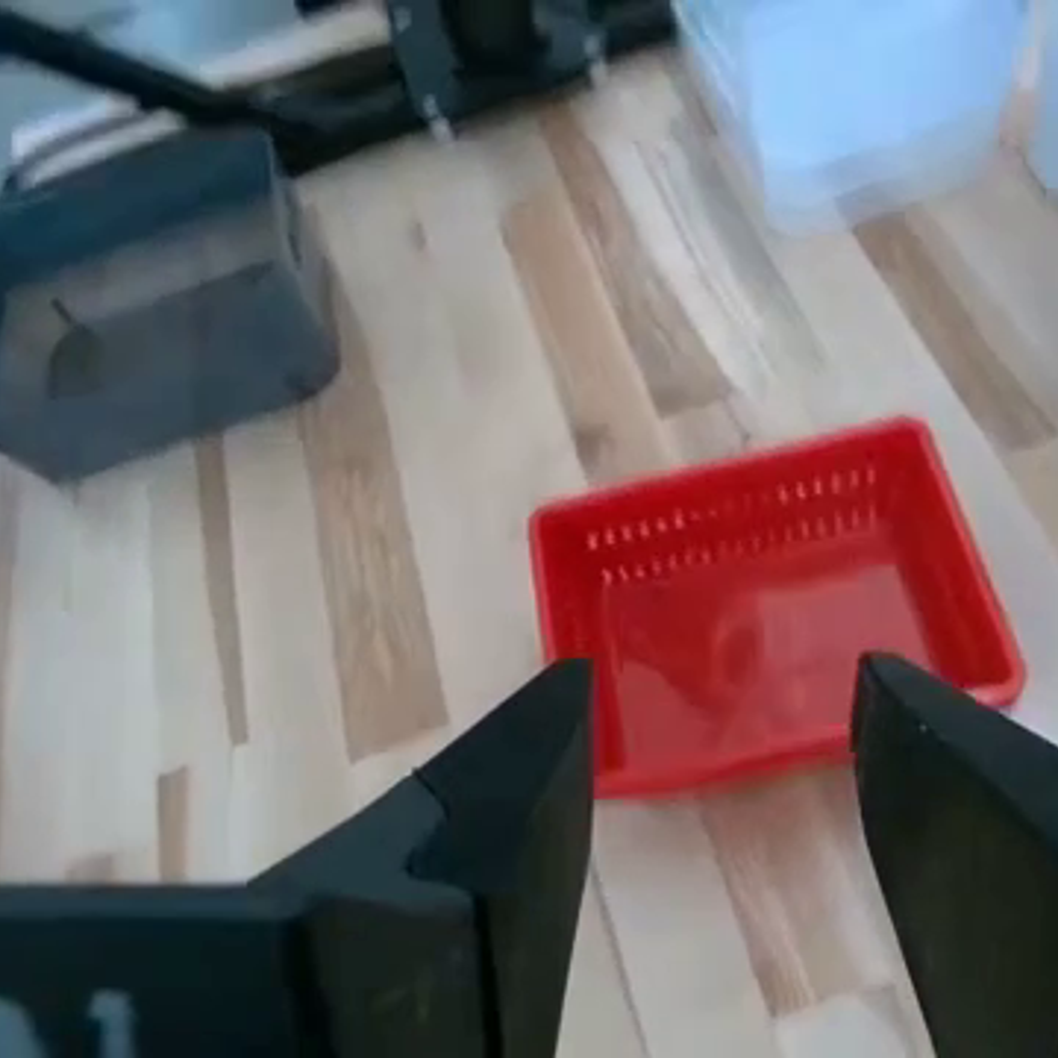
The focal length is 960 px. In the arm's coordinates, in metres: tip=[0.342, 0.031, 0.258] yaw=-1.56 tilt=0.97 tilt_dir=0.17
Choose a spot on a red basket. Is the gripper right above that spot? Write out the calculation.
Red basket: pixel (750, 568)
Where the gripper would land: (836, 1014)
Offset right in the picture: about -0.016 m
Offset up in the picture: about 0.169 m
Picture right, in the arm's axes = (cos(yaw), sin(yaw)) = (cos(-1.56), sin(-1.56)) = (0.011, -1.000)
Picture up, in the arm's axes = (-sin(yaw), cos(yaw)) = (1.000, 0.011)
Move = offset right * picture right + offset up * picture up = -0.016 * (0.011, -1.000) + 0.169 * (1.000, 0.011) = (0.169, 0.018) m
Goal = tip + move = (0.342, 0.031) + (0.169, 0.018) = (0.511, 0.049) m
Distance to move = sqrt(0.169^2 + 0.018^2) = 0.170 m
Lined up (within 0.02 m)? 0.170 >= 0.02, so no
